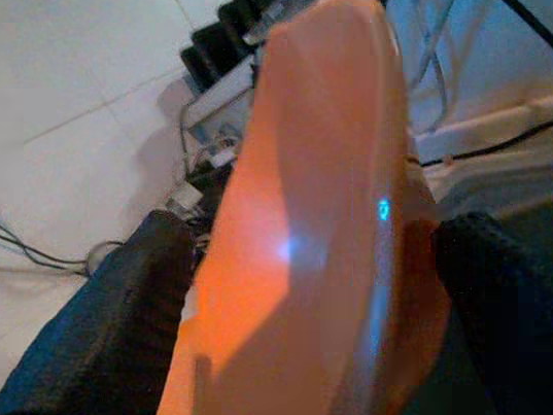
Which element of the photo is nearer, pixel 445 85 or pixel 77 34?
pixel 445 85

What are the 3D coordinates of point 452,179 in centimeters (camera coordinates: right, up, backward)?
(18.7, 3.0, -43.4)

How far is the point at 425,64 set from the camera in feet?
1.43

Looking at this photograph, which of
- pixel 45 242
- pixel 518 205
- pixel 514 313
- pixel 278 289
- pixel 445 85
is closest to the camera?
pixel 514 313

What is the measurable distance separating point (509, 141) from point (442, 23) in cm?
13.7

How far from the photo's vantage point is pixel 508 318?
0.07 metres

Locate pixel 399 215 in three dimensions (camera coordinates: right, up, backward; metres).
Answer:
(0.027, -0.002, -0.090)

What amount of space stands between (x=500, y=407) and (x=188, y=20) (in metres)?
1.02

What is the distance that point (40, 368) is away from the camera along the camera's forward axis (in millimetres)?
60

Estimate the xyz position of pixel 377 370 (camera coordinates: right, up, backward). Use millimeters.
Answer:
(19, -31, -78)

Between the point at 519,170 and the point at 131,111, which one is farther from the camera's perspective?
the point at 131,111

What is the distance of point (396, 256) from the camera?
0.09 metres

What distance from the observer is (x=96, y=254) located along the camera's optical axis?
32.73 inches

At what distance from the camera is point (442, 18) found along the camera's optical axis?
1.281ft

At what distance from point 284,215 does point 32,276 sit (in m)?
0.75

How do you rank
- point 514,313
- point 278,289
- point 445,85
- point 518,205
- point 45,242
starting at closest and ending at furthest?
point 514,313
point 278,289
point 518,205
point 445,85
point 45,242

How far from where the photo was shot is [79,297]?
2.80 inches

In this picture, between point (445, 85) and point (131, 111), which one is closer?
point (445, 85)

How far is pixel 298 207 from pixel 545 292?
0.412 ft

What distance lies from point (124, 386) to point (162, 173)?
87.3cm

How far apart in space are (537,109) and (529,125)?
1.7 centimetres

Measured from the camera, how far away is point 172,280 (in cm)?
8.4

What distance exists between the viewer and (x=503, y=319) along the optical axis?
74 mm
